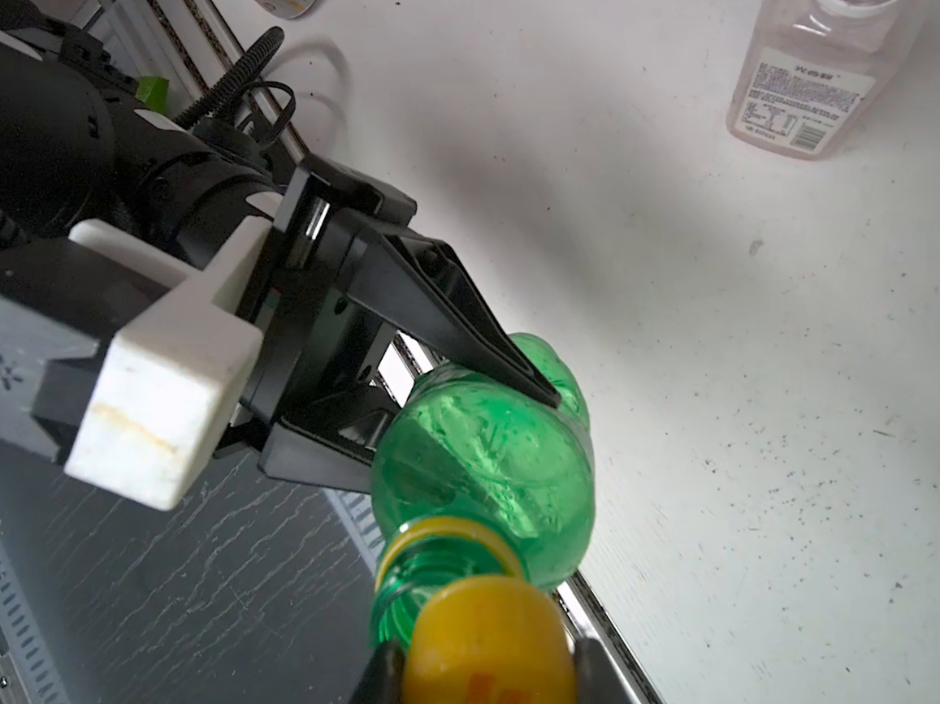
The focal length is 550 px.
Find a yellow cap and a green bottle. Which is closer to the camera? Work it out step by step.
Yellow cap: pixel (490, 662), depth ≈ 8.1 cm
Green bottle: pixel (485, 477), depth ≈ 14.3 cm
Depths: 8.1 < 14.3
Answer: yellow cap
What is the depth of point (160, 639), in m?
0.478
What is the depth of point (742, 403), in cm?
35.8
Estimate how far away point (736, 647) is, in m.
0.356
